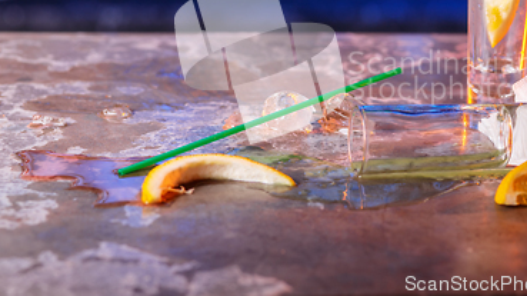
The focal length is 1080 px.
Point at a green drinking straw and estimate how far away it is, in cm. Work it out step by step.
Position in the image: (254, 122)
Endpoints: (117, 170), (400, 70)
Size in the image = sqrt((400 - 117)**2 + (170 - 70)**2) = 300 px
Real size ~ 15.6 cm
Distance = focal length * real size / size in the image = 1080 * 15.6 / 300 = 56.2 cm
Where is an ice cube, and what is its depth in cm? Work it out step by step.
Position in the image: (287, 119)
Endpoints: (263, 107), (310, 117)
Size in the image = sqrt((310 - 263)**2 + (117 - 107)**2) = 48 px
Real size ~ 2.7 cm
Distance = focal length * real size / size in the image = 1080 * 2.7 / 48 = 60.8 cm
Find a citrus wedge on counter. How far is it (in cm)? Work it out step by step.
Position in the image: (206, 172)
Endpoints: (143, 182), (289, 176)
Size in the image = sqrt((289 - 143)**2 + (182 - 176)**2) = 146 px
Real size ~ 7.3 cm
Distance = focal length * real size / size in the image = 1080 * 7.3 / 146 = 54.0 cm
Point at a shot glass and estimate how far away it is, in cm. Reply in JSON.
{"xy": [440, 137], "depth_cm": 55.4}
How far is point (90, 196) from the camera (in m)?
0.527
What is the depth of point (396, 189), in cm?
53.7
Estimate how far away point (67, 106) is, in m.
0.641
